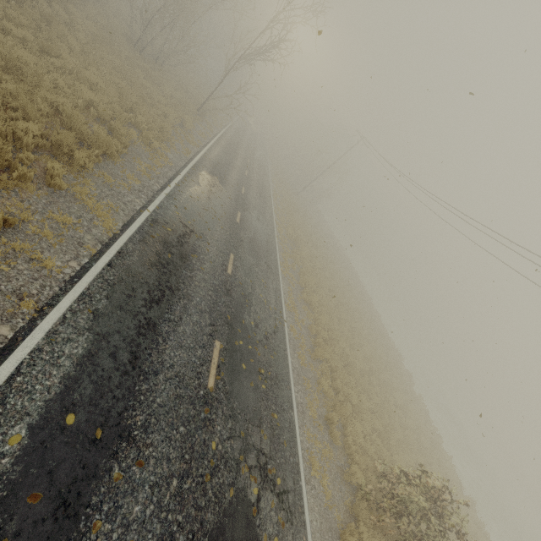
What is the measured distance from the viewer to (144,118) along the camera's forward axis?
13156mm

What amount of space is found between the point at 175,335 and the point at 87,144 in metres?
7.37

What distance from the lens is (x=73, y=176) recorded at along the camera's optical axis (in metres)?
7.70

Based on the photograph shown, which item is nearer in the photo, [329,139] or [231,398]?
[231,398]

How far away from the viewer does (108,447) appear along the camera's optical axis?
4367mm

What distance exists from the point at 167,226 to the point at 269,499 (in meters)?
8.36

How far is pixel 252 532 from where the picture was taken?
5344 millimetres

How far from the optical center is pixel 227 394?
6957 mm

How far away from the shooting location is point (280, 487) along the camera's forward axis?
6.58 m

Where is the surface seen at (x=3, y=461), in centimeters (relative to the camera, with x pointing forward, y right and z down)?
(347, -343, 245)

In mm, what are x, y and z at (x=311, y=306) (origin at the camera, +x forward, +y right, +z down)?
(16781, 2543, 2229)

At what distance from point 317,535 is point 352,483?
269 cm

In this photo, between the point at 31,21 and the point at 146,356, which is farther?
the point at 31,21

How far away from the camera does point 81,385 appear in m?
4.62

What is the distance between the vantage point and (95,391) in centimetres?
471

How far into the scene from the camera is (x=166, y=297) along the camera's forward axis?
734 cm

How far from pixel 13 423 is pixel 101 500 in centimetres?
165

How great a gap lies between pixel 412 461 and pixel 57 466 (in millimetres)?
15795

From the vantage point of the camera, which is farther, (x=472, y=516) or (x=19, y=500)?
(x=472, y=516)

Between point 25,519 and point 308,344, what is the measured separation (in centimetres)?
1108

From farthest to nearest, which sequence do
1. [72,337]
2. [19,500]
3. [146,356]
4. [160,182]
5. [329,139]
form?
[329,139]
[160,182]
[146,356]
[72,337]
[19,500]

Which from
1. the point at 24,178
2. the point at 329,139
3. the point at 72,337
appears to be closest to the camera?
the point at 72,337

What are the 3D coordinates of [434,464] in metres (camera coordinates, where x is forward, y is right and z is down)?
(16.69, 10.09, 11.97)
